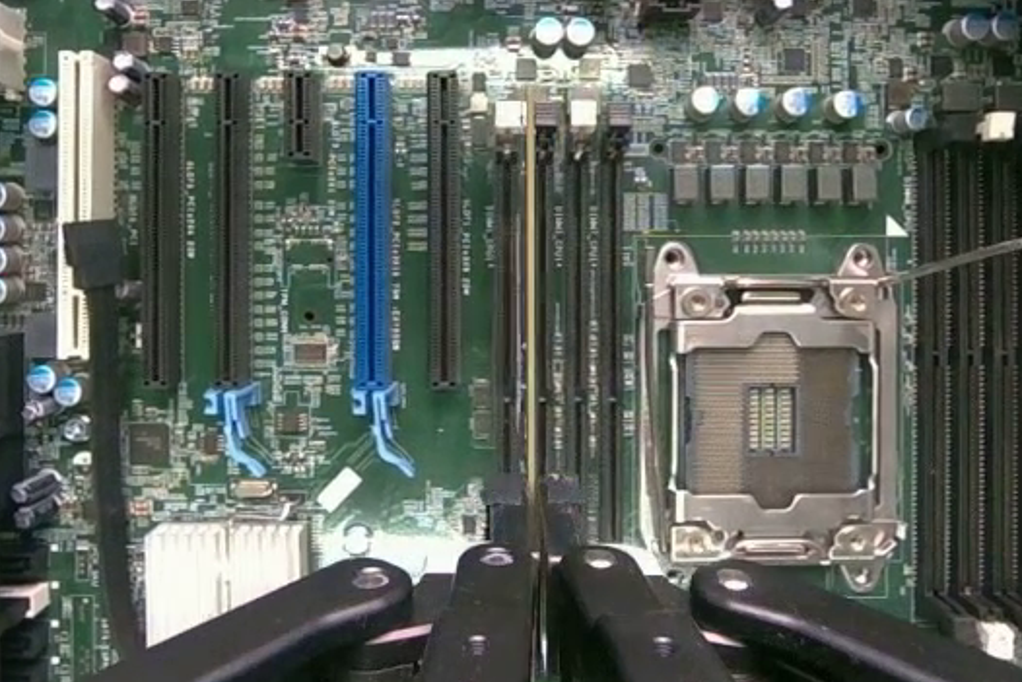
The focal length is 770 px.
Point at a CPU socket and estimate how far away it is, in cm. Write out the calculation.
Location: (772, 387)
Endpoints: (642, 416), (898, 419)
Apparent size = sqrt((898 - 642)^2 + (419 - 416)^2) = 256 px
Real size: about 7.7 cm
Depth = focal length * real size / apparent size = 770 * 7.7 / 256 = 23.2 cm
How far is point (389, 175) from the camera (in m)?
0.224
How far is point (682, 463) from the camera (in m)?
0.222
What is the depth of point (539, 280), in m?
0.221
